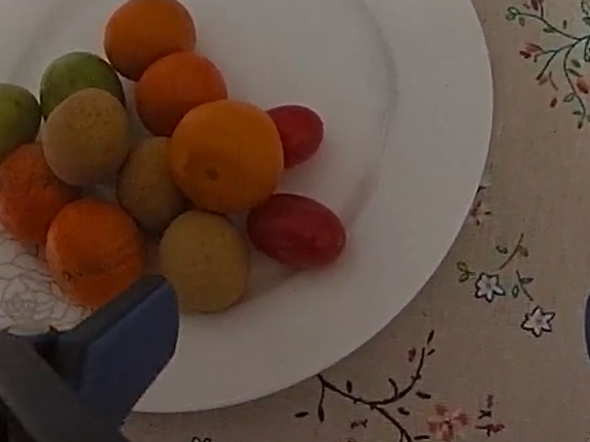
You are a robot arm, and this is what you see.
In image coordinates, must the red tomato located at (x=297, y=232) move up or down to reach the orange located at (x=222, y=147)?
[A] up
[B] down
A
Is the orange located at (x=222, y=147) narrow enough to be grasped by fingers that can open only to 8 centimeters?
[A] Yes
[B] No
A
width of the red tomato located at (x=297, y=232) more than 6 centimeters?
[A] No
[B] Yes
A
